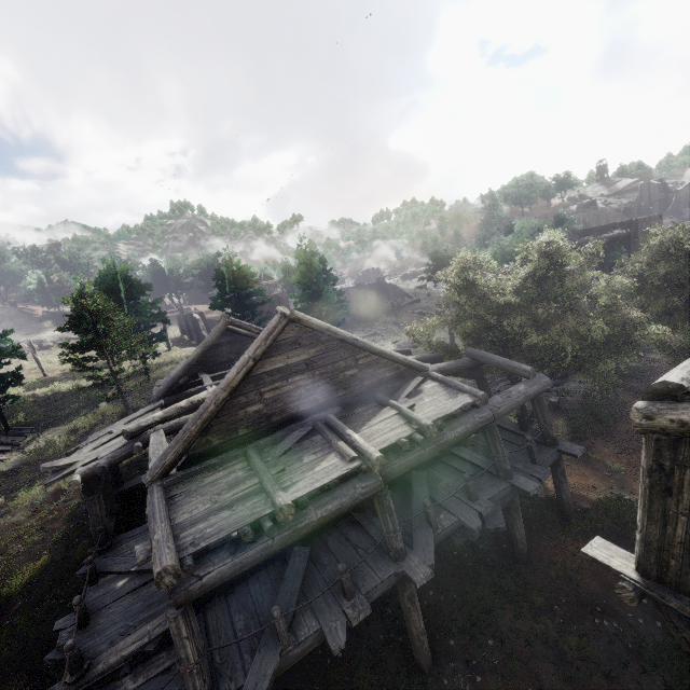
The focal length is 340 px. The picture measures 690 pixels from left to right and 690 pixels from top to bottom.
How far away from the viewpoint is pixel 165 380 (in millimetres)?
18750

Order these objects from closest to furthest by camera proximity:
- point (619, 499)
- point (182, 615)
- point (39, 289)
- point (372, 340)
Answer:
1. point (182, 615)
2. point (619, 499)
3. point (372, 340)
4. point (39, 289)

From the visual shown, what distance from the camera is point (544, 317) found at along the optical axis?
12.7m

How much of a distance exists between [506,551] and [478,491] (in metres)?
2.75

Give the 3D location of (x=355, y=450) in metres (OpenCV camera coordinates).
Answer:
(0.25, 2.54, 8.35)

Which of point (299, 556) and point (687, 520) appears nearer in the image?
point (687, 520)

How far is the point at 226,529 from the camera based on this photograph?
670cm

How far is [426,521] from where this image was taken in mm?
9141

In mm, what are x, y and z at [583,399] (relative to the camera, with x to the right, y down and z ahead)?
(13184, 3006, 19047)

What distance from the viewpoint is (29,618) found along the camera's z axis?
436 inches

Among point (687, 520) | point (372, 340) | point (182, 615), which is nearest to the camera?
point (687, 520)

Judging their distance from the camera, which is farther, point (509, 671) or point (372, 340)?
point (372, 340)

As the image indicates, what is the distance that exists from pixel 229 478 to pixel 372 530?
4082 millimetres

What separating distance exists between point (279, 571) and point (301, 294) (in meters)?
21.1

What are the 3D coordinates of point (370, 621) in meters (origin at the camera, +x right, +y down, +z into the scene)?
(0.72, 7.90, 9.85)

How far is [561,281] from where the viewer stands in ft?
44.0

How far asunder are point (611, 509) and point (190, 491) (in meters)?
13.2

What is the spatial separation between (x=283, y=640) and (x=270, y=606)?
112 cm

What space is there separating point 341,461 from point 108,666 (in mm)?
6321

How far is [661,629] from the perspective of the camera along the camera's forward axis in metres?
8.70

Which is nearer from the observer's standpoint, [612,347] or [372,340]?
[612,347]

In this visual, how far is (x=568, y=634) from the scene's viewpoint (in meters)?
8.75

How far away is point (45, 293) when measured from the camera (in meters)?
69.8
